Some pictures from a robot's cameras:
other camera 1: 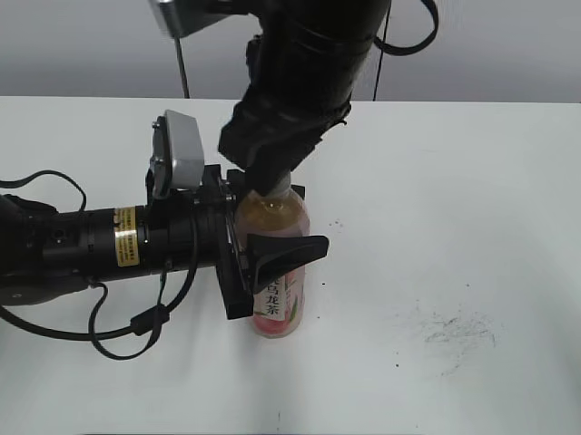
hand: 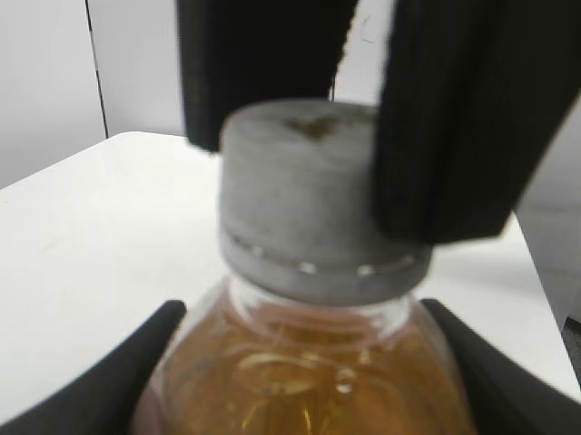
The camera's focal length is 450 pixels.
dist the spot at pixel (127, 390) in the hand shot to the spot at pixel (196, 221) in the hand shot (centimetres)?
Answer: 30.8 centimetres
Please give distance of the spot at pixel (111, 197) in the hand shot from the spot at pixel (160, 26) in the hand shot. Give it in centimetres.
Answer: 22.1 centimetres
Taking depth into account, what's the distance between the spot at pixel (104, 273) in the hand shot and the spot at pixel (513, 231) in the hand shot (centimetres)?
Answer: 33.2 centimetres
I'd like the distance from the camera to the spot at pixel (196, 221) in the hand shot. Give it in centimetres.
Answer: 38.3 centimetres
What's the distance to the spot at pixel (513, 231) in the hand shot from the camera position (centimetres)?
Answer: 38.7 centimetres
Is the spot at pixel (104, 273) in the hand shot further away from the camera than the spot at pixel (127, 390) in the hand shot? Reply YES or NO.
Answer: YES
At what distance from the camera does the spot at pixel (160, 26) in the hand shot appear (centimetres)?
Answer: 51.7 centimetres
